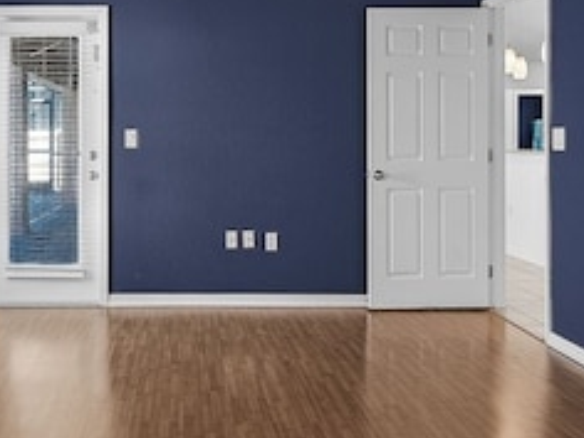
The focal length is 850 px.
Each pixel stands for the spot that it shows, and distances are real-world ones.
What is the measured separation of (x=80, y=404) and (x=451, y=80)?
351 centimetres

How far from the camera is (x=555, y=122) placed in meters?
5.04

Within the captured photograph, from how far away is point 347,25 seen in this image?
6069 mm

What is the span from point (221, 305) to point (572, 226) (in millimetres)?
2521

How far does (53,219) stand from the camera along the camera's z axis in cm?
613

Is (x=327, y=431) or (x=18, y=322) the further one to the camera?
(x=18, y=322)

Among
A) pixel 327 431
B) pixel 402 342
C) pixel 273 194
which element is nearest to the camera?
pixel 327 431

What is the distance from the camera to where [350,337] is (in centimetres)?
534

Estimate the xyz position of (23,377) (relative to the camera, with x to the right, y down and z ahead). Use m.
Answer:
(-1.37, 0.79, 4.36)

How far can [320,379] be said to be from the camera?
14.4ft

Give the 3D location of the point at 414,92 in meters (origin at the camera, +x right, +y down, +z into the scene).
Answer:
(0.87, -0.91, 6.05)

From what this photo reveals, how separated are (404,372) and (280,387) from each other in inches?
28.1

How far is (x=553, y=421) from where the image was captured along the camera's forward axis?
3847 millimetres

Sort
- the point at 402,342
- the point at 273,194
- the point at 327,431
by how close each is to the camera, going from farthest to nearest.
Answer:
the point at 273,194 > the point at 402,342 > the point at 327,431

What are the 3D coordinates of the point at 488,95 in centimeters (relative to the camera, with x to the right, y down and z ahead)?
(140, -89, 606)

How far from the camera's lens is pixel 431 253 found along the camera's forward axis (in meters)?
6.16

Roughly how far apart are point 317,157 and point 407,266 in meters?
0.99

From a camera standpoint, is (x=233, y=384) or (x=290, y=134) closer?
(x=233, y=384)

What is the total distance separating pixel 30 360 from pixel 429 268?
112 inches

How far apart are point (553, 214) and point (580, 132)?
0.55 m

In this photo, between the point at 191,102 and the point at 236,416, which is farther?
the point at 191,102

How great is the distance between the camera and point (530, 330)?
18.4ft

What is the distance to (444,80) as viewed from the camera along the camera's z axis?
19.9 ft
